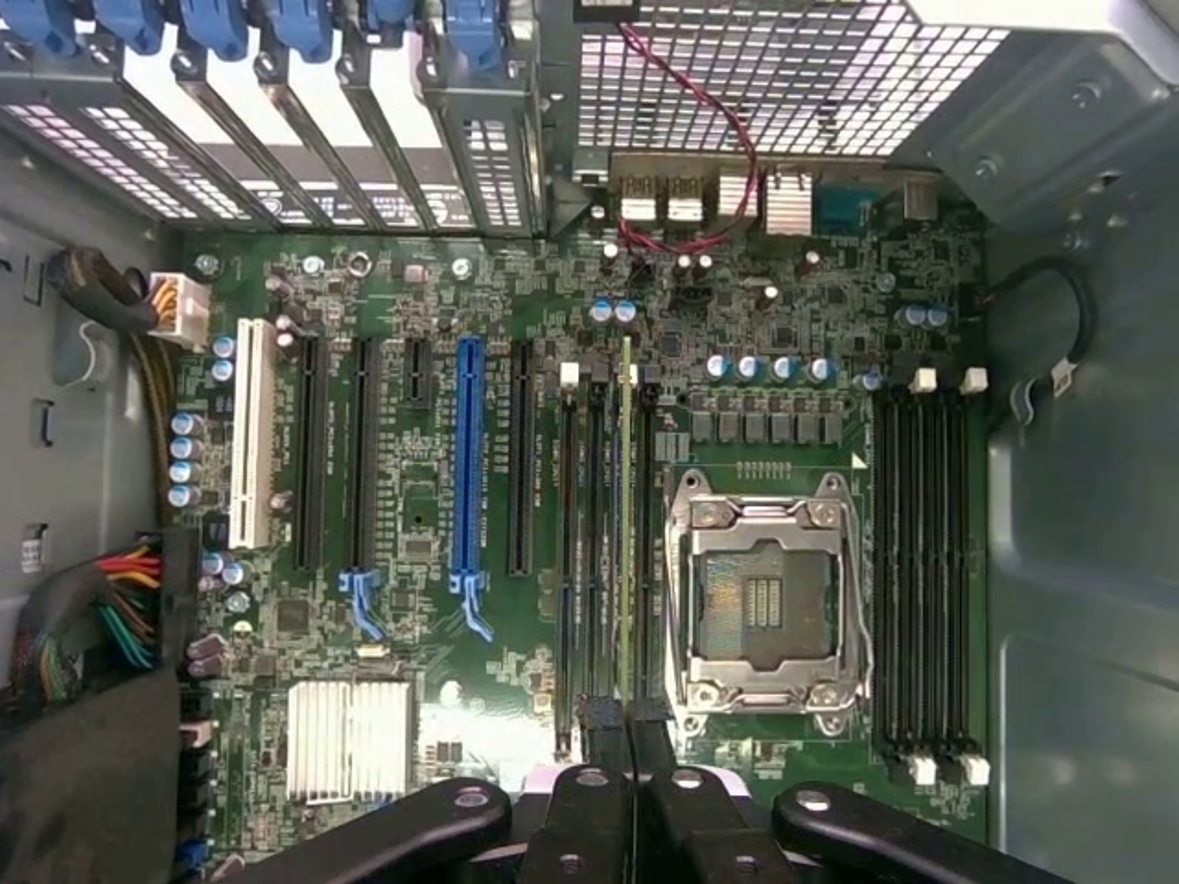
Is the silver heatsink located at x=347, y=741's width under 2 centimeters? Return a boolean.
False
